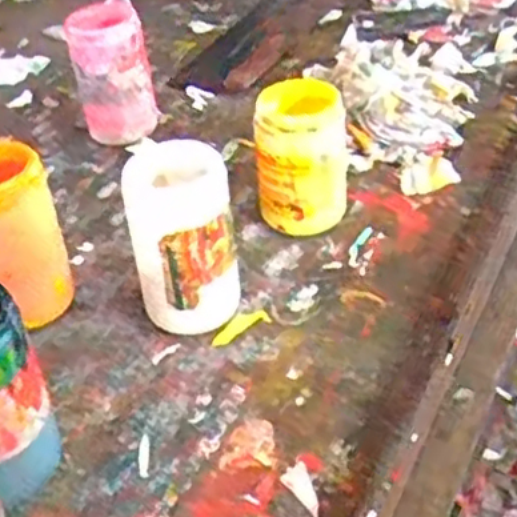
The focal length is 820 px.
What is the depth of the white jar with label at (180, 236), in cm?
76.7
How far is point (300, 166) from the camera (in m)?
0.82
